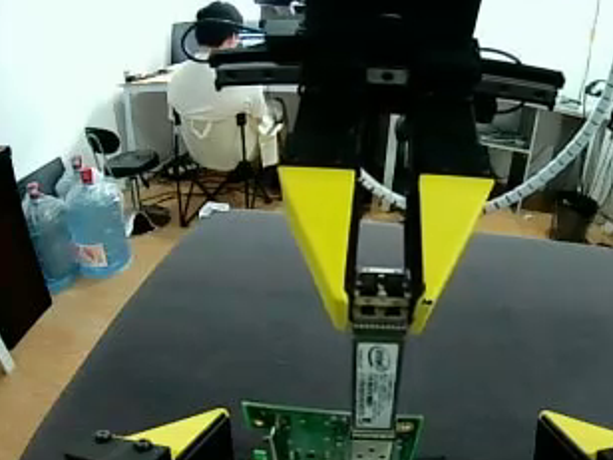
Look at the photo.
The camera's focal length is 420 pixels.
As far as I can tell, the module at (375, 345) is 112 mm from the camera.
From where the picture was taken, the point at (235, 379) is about 340 mm away.
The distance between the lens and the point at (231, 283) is 466 mm.
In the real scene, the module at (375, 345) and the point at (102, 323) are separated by 1679 mm, point to point.
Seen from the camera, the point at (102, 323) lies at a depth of 1521 mm.
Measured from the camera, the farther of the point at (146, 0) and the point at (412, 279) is the point at (146, 0).
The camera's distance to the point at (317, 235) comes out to 122 mm.
